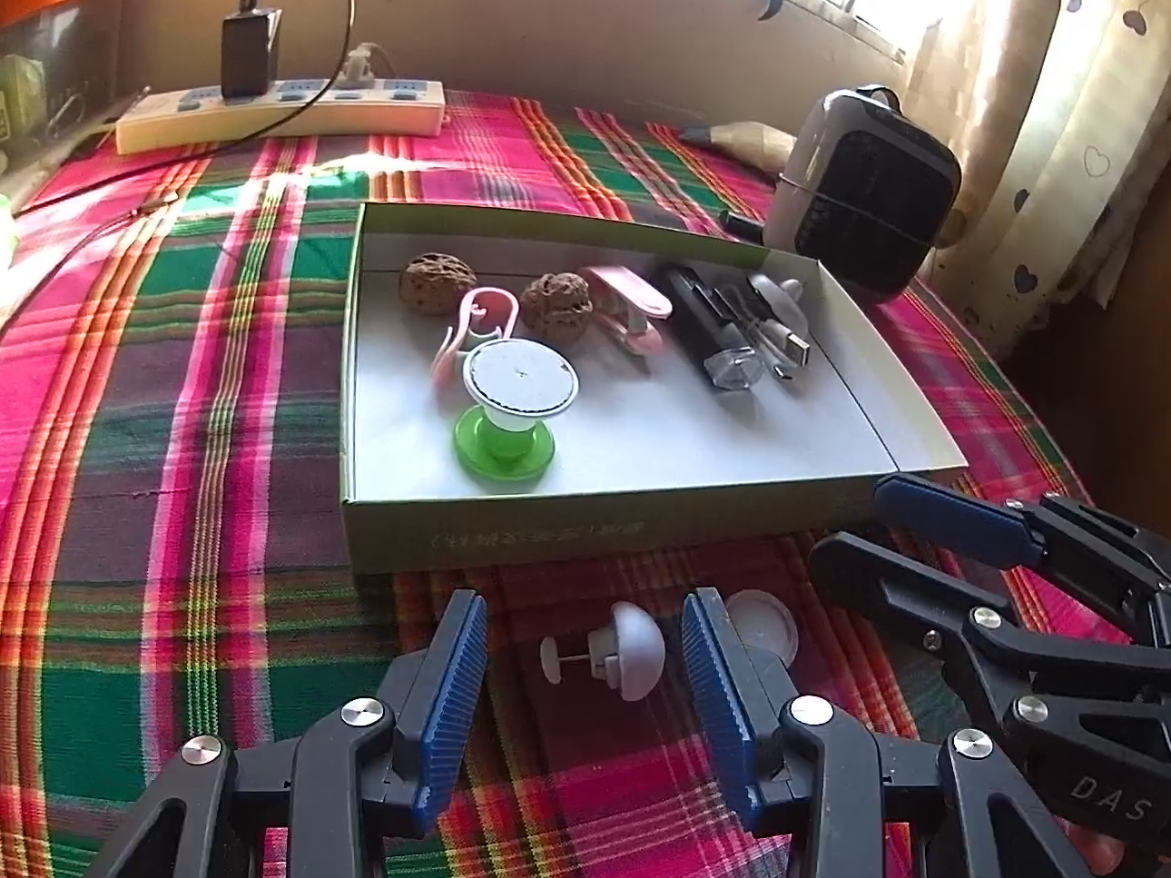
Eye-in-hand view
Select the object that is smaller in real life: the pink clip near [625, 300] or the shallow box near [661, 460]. the pink clip
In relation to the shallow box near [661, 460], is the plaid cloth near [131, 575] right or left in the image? left
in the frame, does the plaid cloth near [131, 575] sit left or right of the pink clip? left
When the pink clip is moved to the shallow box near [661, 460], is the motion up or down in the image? down
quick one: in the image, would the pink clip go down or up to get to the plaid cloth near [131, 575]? down
